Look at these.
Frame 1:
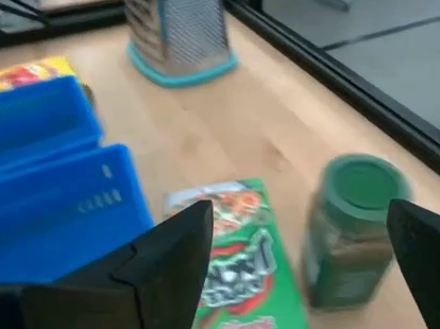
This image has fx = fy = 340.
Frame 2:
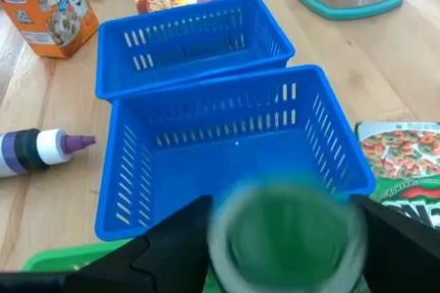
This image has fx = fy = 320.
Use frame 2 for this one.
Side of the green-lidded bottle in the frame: right.
